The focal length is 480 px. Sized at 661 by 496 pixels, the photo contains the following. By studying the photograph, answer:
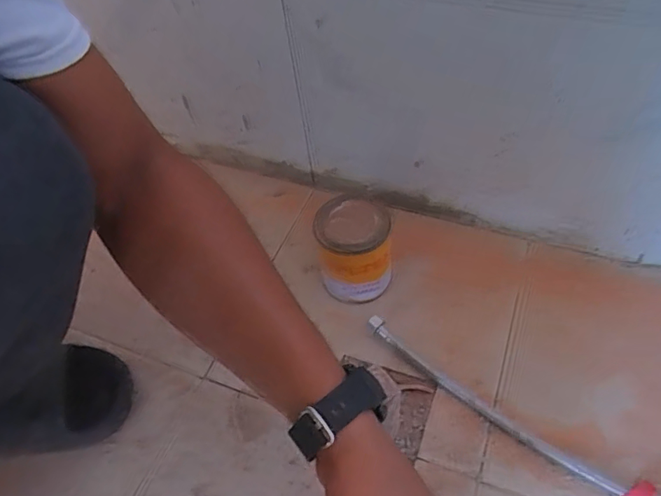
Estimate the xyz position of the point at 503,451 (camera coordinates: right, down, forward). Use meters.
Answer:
(0.164, 0.193, 0.450)

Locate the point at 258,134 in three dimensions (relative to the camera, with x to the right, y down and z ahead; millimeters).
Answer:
(-99, -157, 674)

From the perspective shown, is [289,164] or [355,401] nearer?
[355,401]

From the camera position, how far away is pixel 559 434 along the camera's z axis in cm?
45.0

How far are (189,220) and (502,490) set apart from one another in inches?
14.22

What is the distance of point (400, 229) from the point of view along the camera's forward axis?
641 millimetres

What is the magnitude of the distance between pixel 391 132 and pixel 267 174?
0.220 meters

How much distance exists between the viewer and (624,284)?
0.536 metres

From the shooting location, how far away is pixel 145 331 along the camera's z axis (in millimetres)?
581

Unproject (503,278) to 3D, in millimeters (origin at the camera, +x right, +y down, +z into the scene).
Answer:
(203, 36, 559)

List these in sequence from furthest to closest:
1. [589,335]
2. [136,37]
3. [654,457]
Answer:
1. [136,37]
2. [589,335]
3. [654,457]

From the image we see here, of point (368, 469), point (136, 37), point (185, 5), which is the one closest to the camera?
point (368, 469)

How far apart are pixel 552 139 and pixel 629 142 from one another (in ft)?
0.227

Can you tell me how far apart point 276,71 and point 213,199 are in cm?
30.0

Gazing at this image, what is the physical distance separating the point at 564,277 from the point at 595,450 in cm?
19.1

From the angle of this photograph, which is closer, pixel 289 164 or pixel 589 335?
pixel 589 335

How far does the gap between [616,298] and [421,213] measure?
9.82 inches

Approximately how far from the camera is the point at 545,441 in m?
0.448

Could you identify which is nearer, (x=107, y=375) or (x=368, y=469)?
(x=368, y=469)

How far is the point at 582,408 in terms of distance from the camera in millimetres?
461

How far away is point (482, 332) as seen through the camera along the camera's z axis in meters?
0.525

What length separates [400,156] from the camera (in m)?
0.591

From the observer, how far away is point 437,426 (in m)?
0.470
